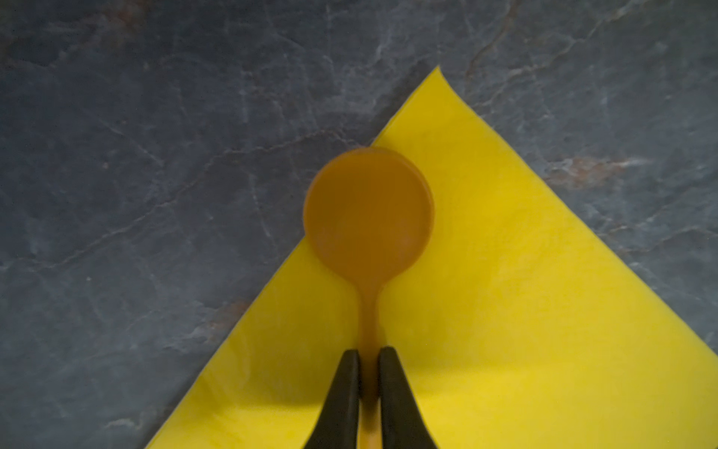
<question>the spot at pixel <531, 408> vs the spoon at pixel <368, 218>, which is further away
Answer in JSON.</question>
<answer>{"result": "spot at pixel <531, 408>"}</answer>
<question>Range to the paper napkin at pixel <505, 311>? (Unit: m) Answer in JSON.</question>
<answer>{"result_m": 0.099}</answer>
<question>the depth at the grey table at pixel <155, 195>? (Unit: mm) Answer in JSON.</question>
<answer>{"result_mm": 89}</answer>
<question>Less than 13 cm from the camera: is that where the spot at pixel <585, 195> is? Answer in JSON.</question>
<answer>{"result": true}</answer>
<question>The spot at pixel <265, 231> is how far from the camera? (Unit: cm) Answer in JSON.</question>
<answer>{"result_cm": 9.2}</answer>
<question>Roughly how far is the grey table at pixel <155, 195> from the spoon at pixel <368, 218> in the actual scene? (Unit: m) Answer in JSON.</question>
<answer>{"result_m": 0.076}</answer>
